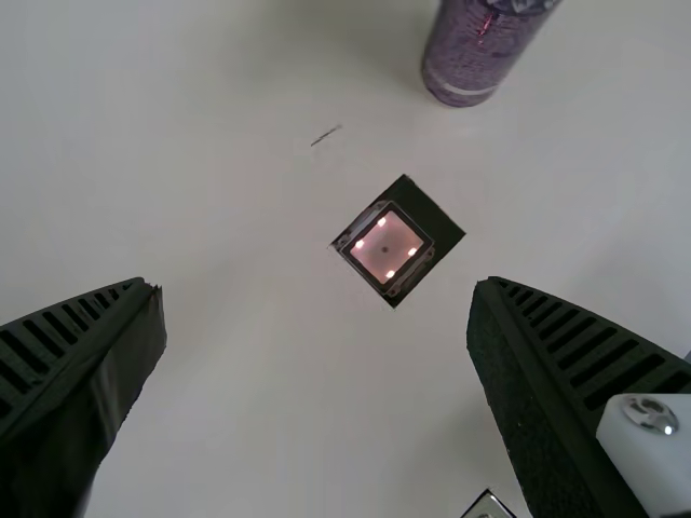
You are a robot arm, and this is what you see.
What depth would a depth sensor at the camera report for pixel x=647, y=210? (Unit: mm) About 290 millimeters.
Based on this photo, what's the distance between pixel x=647, y=210 and pixel x=582, y=40? (Unit: mm) About 131 millimeters.
What's the z-distance of pixel x=49, y=396 from the camera? (Unit: mm) About 72 millimeters.
i need the depth for pixel x=487, y=29
(Unit: mm) About 221 millimeters.
How far from the camera would you say pixel x=582, y=40 is? (Unit: mm) About 301 millimeters.
What's the range from the camera to pixel x=256, y=323? (Unit: mm) About 280 millimeters.
How far away does pixel x=491, y=455 sit from the point where this was shot? (Unit: mm) About 273 millimeters.
Report the depth value at pixel x=644, y=133. (Unit: mm) About 295 millimeters.
